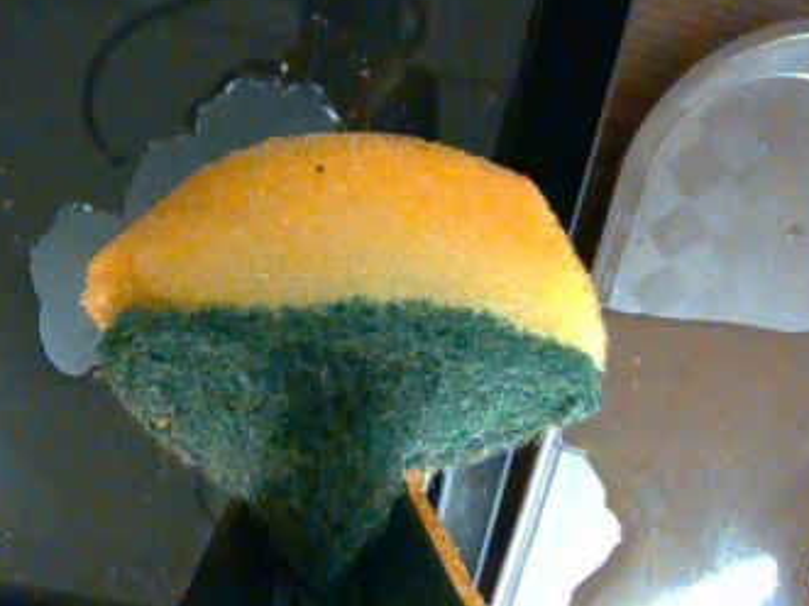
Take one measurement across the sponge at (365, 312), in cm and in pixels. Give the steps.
Physical span ≈ 4.6 cm
Edge pixels: (179, 455), (533, 186)
Apparent span = √((533 − 179)² + (455 − 186)²) = 445 px
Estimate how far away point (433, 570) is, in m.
0.064
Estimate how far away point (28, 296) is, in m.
0.225
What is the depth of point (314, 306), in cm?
6.8
